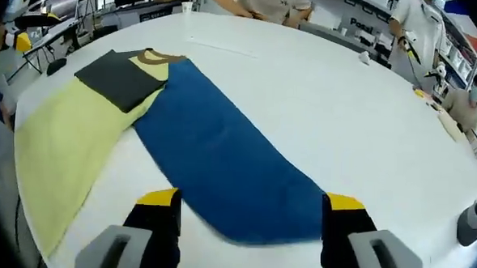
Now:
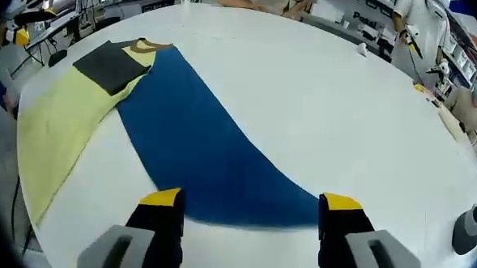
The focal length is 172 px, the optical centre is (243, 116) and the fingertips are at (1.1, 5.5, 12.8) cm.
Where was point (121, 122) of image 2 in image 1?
[142, 144]
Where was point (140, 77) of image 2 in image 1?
[157, 92]
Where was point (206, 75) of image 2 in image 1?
[226, 89]
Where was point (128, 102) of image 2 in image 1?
[146, 121]
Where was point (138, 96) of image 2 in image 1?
[157, 114]
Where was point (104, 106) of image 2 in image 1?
[118, 125]
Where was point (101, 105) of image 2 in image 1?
[115, 124]
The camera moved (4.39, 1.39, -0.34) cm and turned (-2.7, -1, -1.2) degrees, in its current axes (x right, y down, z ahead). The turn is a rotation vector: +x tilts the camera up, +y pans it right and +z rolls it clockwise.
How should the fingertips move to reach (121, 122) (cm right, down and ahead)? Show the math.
In image 1: (142, 144)
Lens distortion: too large to triangulate
Depth by eye ~ 18.8 cm
Right of the camera ~ -16.3 cm
Down from the camera ~ 0.9 cm
Offset = (right, down, depth) - fingertips = (-16.3, 0.9, 18.8) - (1.1, 5.5, 12.8) = (-17.4, -4.6, 6.0) cm
Between the fingers? no
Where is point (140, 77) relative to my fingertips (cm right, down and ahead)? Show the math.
In image 1: (157, 92)
Lens distortion: too large to triangulate
Depth by eye ~ 24.6 cm
Right of the camera ~ -17.3 cm
Down from the camera ~ -6.5 cm
Offset = (right, down, depth) - fingertips = (-17.3, -6.5, 24.6) - (1.1, 5.5, 12.8) = (-18.4, -12.0, 11.8) cm
Between the fingers? no
